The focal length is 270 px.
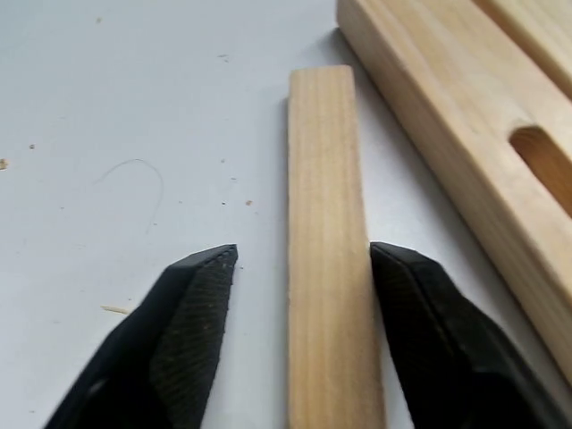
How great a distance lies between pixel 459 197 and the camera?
10.3 centimetres

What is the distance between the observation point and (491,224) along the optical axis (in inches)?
3.57

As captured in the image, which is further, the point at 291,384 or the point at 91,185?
the point at 91,185

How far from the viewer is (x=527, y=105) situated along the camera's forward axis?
9.4 cm

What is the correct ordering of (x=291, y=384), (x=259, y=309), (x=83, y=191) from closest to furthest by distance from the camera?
(x=291, y=384)
(x=259, y=309)
(x=83, y=191)

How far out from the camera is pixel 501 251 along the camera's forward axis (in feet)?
0.30

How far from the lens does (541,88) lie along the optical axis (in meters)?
0.10

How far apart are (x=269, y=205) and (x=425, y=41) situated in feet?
0.30

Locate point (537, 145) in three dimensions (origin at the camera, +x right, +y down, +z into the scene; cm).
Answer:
(8.2, -3.0, 9.2)

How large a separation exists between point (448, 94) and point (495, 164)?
0.03m

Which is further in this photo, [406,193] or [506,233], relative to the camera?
[406,193]

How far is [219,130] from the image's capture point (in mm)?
131

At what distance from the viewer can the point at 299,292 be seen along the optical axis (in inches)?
3.45

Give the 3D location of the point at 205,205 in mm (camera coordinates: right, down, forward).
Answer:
(-40, -12, 119)

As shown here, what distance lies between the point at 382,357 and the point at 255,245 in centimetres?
6.1

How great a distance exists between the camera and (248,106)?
0.13 meters

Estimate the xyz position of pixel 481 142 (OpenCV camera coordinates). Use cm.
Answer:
(6.2, -3.0, 9.1)

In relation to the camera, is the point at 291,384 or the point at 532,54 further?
the point at 532,54

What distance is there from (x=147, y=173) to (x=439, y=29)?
14.0cm

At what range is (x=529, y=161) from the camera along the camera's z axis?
94 millimetres

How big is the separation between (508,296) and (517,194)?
0.119ft

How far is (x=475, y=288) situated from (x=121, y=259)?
13.7 centimetres

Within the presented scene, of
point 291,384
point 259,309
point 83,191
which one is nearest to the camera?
point 291,384
